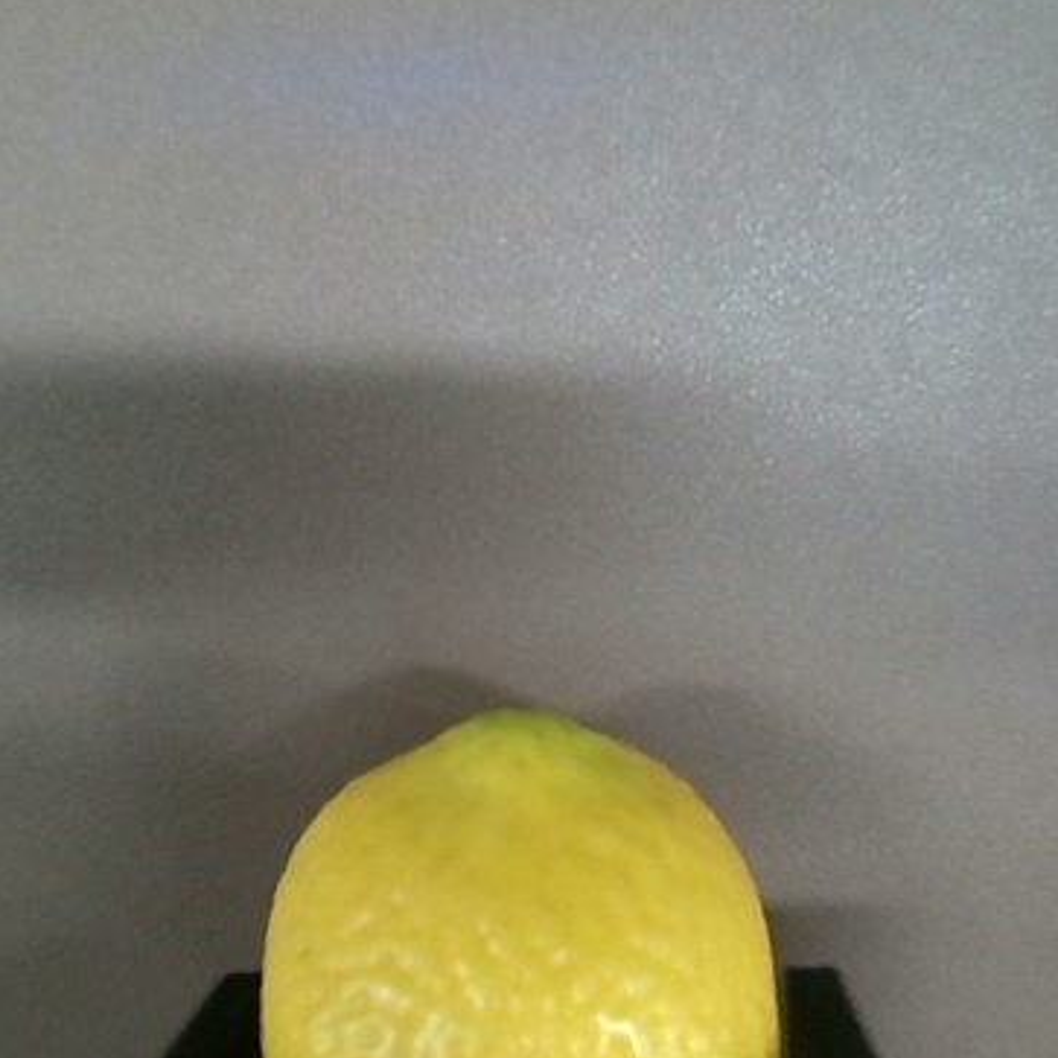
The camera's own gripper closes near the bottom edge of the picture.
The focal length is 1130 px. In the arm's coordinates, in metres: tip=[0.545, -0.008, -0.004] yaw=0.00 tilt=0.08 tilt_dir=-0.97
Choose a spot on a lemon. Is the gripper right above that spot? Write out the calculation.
Lemon: at (526, 1041)
Going straight down, the gripper lands at: (533, 1006)
Error right in the picture ~ 0.000 m
Error up in the picture ~ 0.025 m (as if seen from straight overhead; perspective puts the point's pixel below the landing spot)
Picture right, in the arm's axes = (cos(yaw), sin(yaw)) = (cos(0.00), sin(0.00)) = (1.000, 0.000)
Picture up, in the arm's axes = (-sin(yaw), cos(yaw)) = (0.000, 1.000)
Move = error right * picture right + error up * picture up = 0.000 * (1.000, 0.000) + 0.025 * (0.000, 1.000) = (0.000, 0.025) m
New position = tip + move = (0.545, -0.008) + (0.000, 0.025) = (0.545, 0.017) m
Length of the move = sqrt(0.000**2 + 0.025**2) = 0.025 m
Lined up (within 0.02 m)? 0.025 >= 0.02, so no
